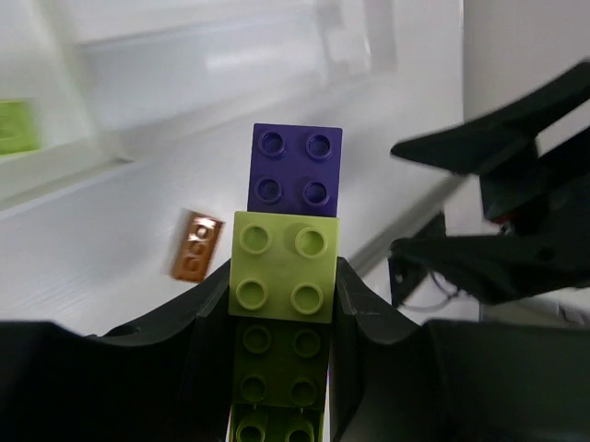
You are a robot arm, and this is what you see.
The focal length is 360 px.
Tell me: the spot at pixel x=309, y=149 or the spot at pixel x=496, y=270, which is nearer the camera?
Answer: The spot at pixel x=309, y=149
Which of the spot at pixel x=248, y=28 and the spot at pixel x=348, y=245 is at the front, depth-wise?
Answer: The spot at pixel x=248, y=28
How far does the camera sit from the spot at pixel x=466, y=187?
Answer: 77.5 cm
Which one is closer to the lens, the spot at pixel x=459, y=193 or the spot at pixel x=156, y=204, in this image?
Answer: The spot at pixel x=156, y=204
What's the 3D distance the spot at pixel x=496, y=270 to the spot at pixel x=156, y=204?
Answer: 26.1 cm
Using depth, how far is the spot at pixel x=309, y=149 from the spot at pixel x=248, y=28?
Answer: 27.2 cm
